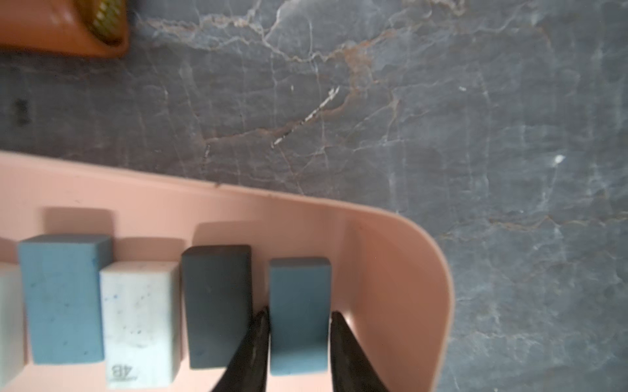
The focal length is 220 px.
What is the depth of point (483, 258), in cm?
11.1
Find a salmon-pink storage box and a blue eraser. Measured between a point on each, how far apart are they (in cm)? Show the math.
Salmon-pink storage box: pixel (162, 214), depth ≈ 9.0 cm
Blue eraser: pixel (299, 301), depth ≈ 8.8 cm
Difference across the image ≈ 6.5 cm
Depth difference = 9.0 − 8.8 = 0.2 cm
Total distance = √(difference across the image² + depth difference²) = √(6.5² + 0.2²) = 6.5 cm
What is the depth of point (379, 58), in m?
0.093
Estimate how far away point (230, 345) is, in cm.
9.1
